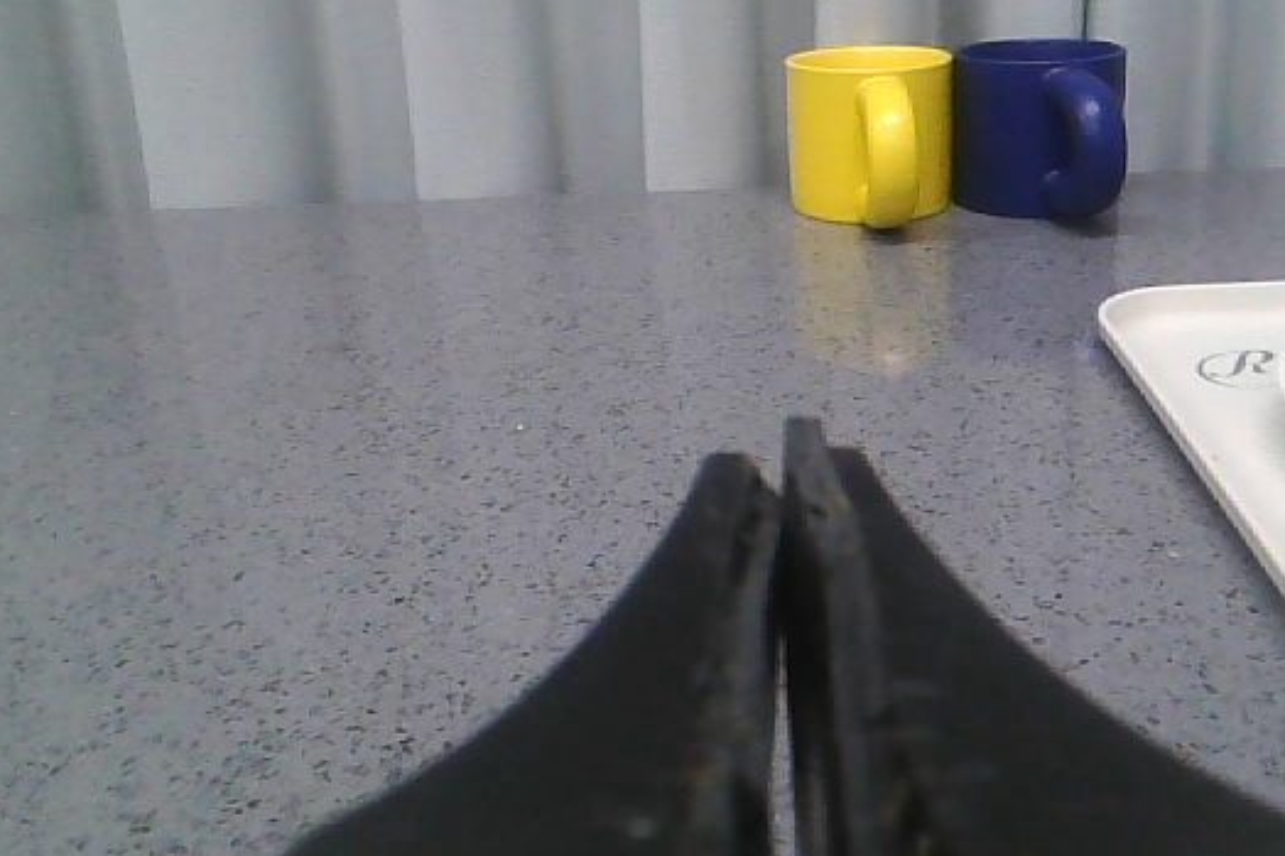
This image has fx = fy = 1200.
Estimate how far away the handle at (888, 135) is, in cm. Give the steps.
Actual size ≈ 7.4 cm
Opposite edges: (887, 77), (891, 226)
Size in the image = √((891 - 887)² + (226 - 77)²) = 149 px
Distance from the camera = focal length × actual size / size in the image = 1200 × 7.4 / 149 = 59.6 cm
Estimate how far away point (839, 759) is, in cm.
8.4
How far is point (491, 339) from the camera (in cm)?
48.8
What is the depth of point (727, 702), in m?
0.075
